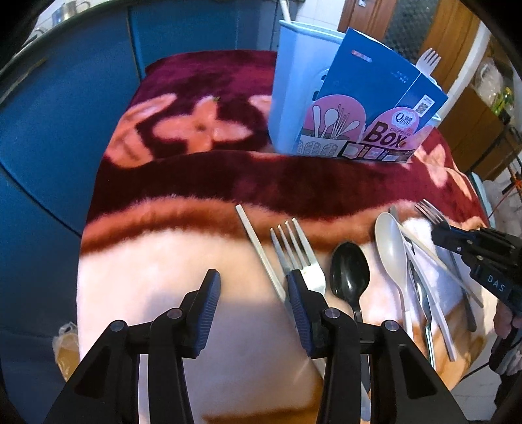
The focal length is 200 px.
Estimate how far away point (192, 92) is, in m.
0.20
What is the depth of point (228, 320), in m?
0.11
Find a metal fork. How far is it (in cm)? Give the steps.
Location: (314, 277)
Edge pixels: (282, 268), (314, 253)
Span in pixels = √((314 − 282)² + (268 − 253)²) = 35 px
Physical span ≈ 2.3 cm
Distance = focal length × physical span / span in pixels = 200 × 2.3 / 35 = 13.1 cm
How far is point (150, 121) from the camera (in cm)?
17.9
